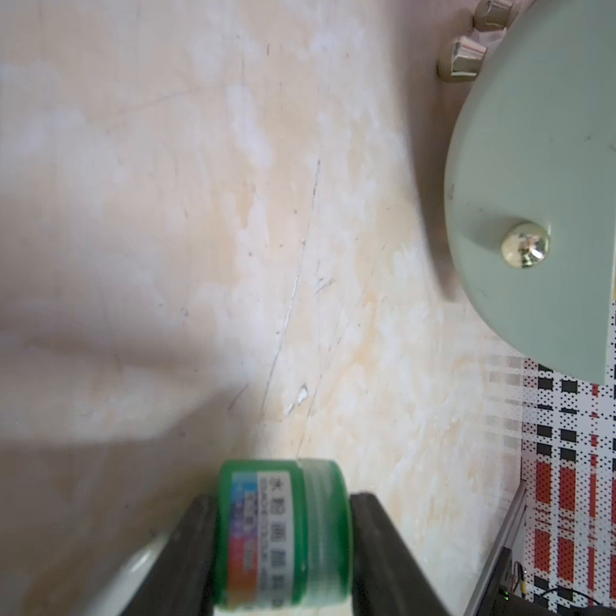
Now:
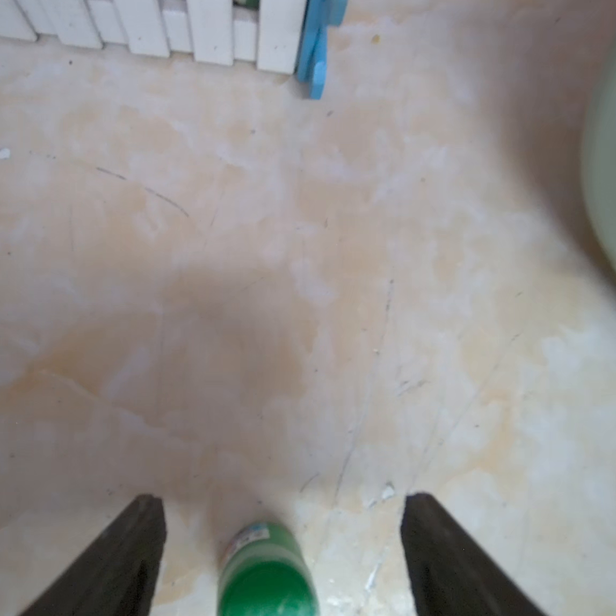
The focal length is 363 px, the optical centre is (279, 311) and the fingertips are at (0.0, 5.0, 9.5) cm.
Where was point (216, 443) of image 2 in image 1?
[120, 354]
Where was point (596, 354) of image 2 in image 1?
[413, 269]
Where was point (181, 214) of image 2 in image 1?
out of view
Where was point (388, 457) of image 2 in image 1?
[305, 359]
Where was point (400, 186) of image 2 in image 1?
[332, 49]
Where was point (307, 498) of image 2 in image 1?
[236, 415]
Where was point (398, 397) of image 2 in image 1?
[315, 294]
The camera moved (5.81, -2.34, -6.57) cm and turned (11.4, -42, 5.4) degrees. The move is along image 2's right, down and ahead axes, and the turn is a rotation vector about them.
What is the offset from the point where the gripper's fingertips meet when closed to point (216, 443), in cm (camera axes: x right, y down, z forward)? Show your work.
Same point in image 1: (120, 354)
Lens distortion: small
Without the rotation = (120, 354) rotated by (-11.4, 42, -5.4) degrees = (408, 433)
Disparity in x = 408 − 216 = 192 px
Pixels from centre = 408 − 279 = 129 px
Depth = (focal length × move right − pixels from centre × move ahead) / disparity = (363 × 5.81 − 129 × (-6.57)) / 192 = (2109.03 − (-847.53)) / 192 = 2956.56 / 192 = 15.4 cm
Right of the camera ≈ -2.7 cm
Down from the camera ≈ 5.3 cm
From the fingertips = (right, down, depth) − fingertips = (-2.7, 5.3, 15.4) − (0.0, 5.0, 9.5) = (-2.7, 0.3, 5.9) cm
Between the fingers? no
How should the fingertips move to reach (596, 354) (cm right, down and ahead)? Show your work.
Same point in image 1: (413, 269)
Lens distortion: small
Without the rotation = (413, 269) rotated by (-11.4, 42, -5.4) degrees = (953, 295)
Disparity in x = 953 − 596 = 357 px
Pixels from centre = 953 − 279 = 674 px
Depth = (focal length × move right − pixels from centre × move ahead) / disparity = (363 × 5.81 − 674 × (-6.57)) / 357 = (2109.03 − (-4428.18)) / 357 = 6537.21 / 357 = 18.3 cm
Right of the camera ≈ 16.0 cm
Down from the camera ≈ 2.0 cm
From the fingertips = (right, down, depth) − fingertips = (16.0, 2.0, 18.3) − (0.0, 5.0, 9.5) = (16.0, -3.0, 8.8) cm
Between the fingers? no
